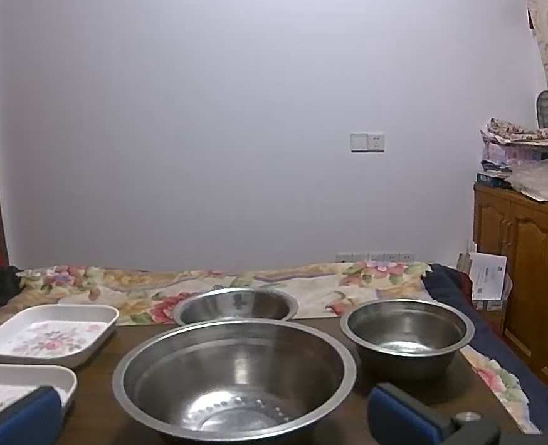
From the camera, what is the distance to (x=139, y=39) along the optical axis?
6.875ft

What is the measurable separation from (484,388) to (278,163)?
1.92 metres

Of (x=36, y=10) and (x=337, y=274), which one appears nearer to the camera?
(x=337, y=274)

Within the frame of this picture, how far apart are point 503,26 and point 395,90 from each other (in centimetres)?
75.4

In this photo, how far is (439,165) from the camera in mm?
2235

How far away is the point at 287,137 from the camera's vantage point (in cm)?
220.5

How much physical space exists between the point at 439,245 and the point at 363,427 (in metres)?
2.14

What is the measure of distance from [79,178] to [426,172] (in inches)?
68.74

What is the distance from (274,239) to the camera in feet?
7.53

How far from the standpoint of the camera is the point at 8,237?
2.27 m

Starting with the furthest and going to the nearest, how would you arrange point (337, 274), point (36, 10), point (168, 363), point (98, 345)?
point (36, 10)
point (337, 274)
point (98, 345)
point (168, 363)

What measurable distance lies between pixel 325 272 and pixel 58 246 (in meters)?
1.51

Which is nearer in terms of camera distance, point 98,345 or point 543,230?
point 98,345

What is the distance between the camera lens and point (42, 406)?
101mm

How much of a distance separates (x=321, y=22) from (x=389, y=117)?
1.849 feet

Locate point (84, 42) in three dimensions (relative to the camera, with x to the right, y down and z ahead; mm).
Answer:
(-925, -941, 2088)

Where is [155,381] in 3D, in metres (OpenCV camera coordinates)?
(-0.091, 0.123, 0.337)

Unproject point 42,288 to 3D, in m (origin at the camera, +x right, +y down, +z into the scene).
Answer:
(-0.733, 0.199, 1.334)

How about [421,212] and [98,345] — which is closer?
[98,345]

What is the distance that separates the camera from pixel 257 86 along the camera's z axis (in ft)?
7.08

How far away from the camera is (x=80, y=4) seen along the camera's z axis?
205.0 centimetres

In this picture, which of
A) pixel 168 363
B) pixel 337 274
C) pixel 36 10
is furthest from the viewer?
pixel 36 10

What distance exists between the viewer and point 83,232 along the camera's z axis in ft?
7.44
